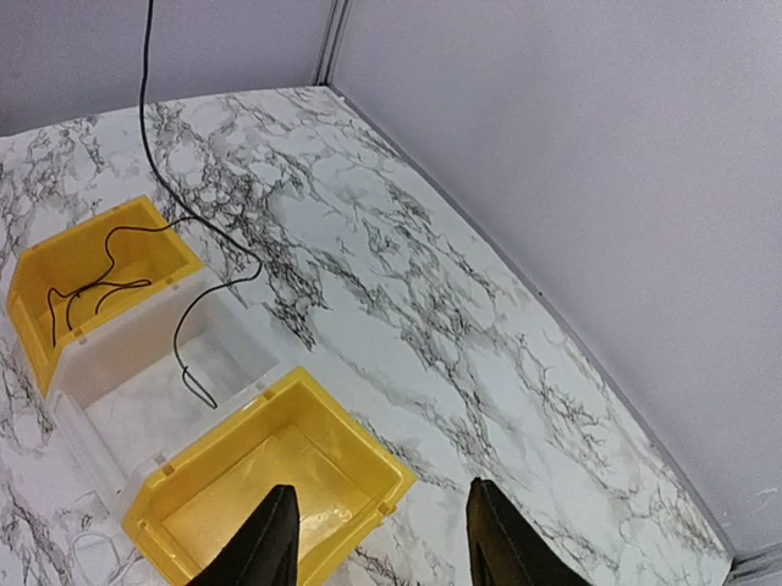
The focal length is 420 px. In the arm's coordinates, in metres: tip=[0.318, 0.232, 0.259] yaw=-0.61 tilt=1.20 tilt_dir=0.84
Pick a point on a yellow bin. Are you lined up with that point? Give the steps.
Yellow bin: pixel (66, 261)
Spot straight below the gripper: (289, 564)
Error right in the picture ≈ -0.252 m
Error up in the picture ≈ 0.216 m
Picture right, in the arm's axes = (cos(yaw), sin(yaw)) = (cos(-0.61), sin(-0.61)) = (0.820, -0.573)
Picture up, in the arm's axes = (-sin(yaw), cos(yaw)) = (0.573, 0.820)
Move = error right × picture right + error up × picture up = -0.252 × (0.820, -0.573) + 0.216 × (0.573, 0.820) = (-0.083, 0.322) m
Goal = tip + move = (0.318, 0.232) + (-0.083, 0.322) = (0.235, 0.554) m
Length of the move = √((-0.083)² + 0.322²) = 0.333 m
Lined up (within 0.02 m)? 0.333 ≥ 0.02, so no
